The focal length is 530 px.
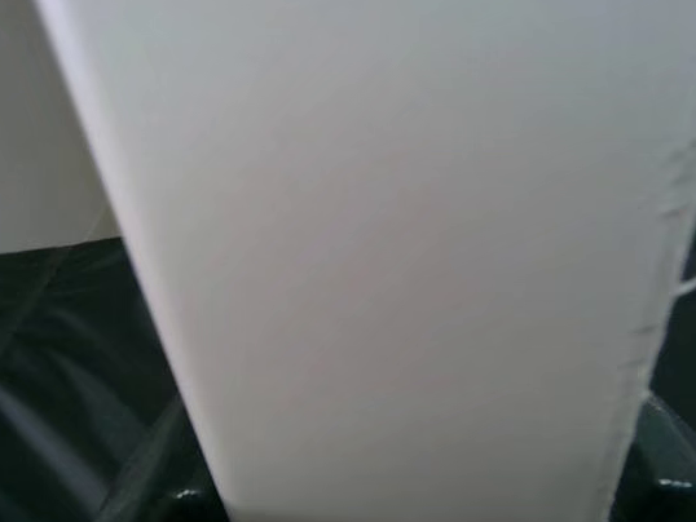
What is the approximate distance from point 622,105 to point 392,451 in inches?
1.59

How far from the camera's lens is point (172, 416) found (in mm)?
67

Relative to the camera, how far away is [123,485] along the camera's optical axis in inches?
2.37

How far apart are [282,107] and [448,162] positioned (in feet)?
0.052

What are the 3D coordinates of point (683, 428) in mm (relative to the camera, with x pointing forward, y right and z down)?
(65, 42, 21)

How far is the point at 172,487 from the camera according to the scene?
2.28 inches

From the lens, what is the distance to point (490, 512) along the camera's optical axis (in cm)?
5.8

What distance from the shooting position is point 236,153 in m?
0.050

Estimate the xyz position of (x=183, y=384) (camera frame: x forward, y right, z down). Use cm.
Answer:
(5.7, -1.8, 1.3)

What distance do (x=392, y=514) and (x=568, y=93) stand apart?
47mm

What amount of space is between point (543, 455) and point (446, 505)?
12 millimetres

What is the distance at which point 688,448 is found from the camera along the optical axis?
6.2 cm

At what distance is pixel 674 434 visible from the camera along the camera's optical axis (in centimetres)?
6.3

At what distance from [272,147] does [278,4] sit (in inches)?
0.49

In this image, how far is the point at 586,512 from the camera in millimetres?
60

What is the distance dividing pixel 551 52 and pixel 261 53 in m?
0.025

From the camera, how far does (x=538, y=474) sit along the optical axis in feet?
0.189

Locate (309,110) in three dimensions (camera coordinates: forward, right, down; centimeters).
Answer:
(4.8, -0.3, -1.4)
